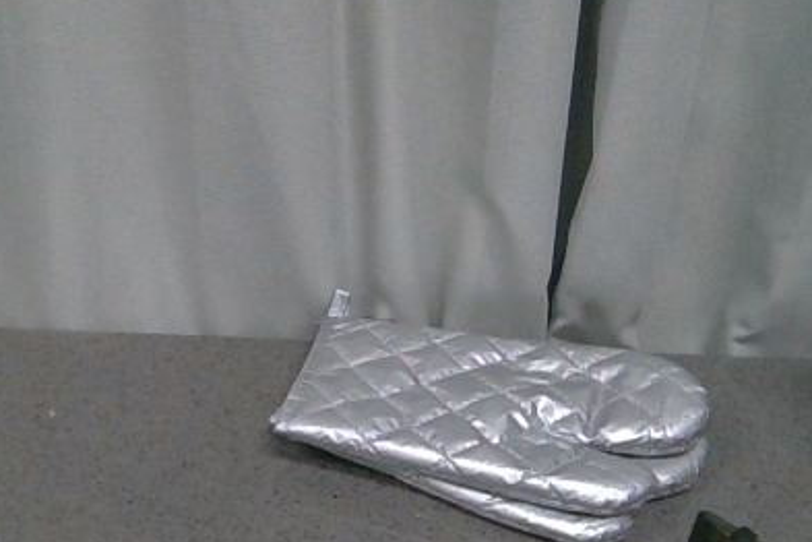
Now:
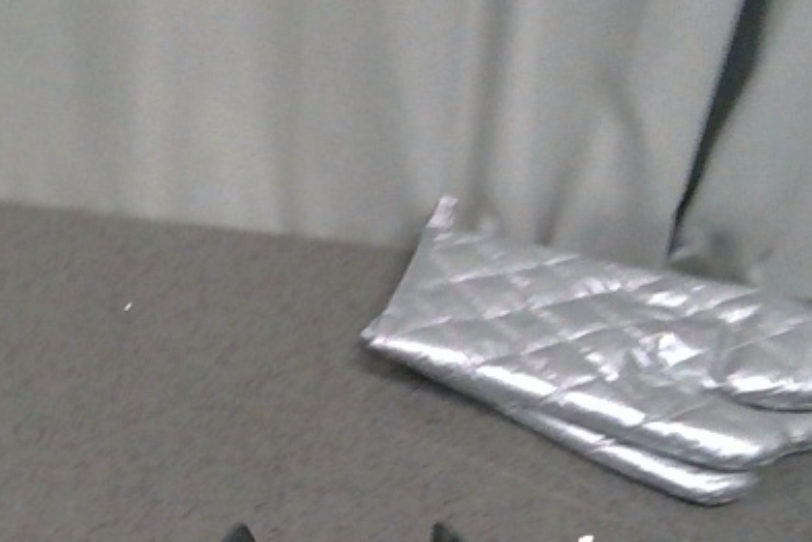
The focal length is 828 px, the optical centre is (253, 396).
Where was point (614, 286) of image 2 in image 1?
[496, 358]
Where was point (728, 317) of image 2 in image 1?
[598, 377]
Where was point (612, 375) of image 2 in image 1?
[495, 438]
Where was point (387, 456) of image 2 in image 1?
[296, 531]
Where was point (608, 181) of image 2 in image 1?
[483, 264]
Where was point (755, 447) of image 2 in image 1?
[623, 492]
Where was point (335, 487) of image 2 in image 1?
out of view
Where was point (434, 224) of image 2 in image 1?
[332, 315]
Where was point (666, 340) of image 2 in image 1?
[543, 402]
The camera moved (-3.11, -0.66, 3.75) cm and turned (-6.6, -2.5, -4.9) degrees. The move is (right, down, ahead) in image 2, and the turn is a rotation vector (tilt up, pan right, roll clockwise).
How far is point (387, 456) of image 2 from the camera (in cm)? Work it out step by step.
Match in image 1: (296, 531)
Lens distortion: small
Corrected for the turn = (296, 531) rotated by (6.6, 2.5, 4.9) degrees = (324, 439)
Parallax in x = 324 - 387 = -63 px
Pixels from centre = 324 - 253 = 71 px
Depth = (focal length * move right - pixels from centre * move ahead) / parallax = (828 * (-3.11) - 71 * 3.75) / (-63) = (-2575.08 - 266.25) / (-63) = -2841.33 / (-63) = 45.1 cm
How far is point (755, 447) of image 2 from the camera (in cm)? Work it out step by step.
Match in image 1: (623, 492)
Lens distortion: small
Corrected for the turn = (623, 492) rotated by (6.6, 2.5, 4.9) degrees = (658, 430)
Parallax in x = 658 - 755 = -97 px
Pixels from centre = 658 - 253 = 405 px
Depth = (focal length * move right - pixels from centre * move ahead) / parallax = (828 * (-3.11) - 405 * 3.75) / (-97) = (-2575.08 - 1518.75) / (-97) = -4093.83 / (-97) = 42.2 cm
